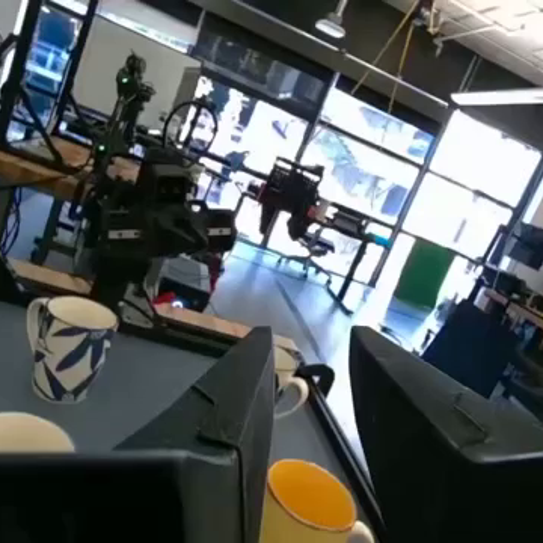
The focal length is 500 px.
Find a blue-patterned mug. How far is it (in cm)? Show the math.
Location: (73, 323)
Endpoints: (71, 296), (71, 401)
Size in the image = 401 - 296 = 105 px
Real size ≈ 12.2 cm
Distance from the camera = focal length × real size / size in the image = 500 × 12.2 / 105 = 58.1 cm
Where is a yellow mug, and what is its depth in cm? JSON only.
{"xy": [314, 492], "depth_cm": 45.9}
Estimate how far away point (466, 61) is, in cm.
445.0
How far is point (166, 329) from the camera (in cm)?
82.3
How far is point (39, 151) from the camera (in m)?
1.655
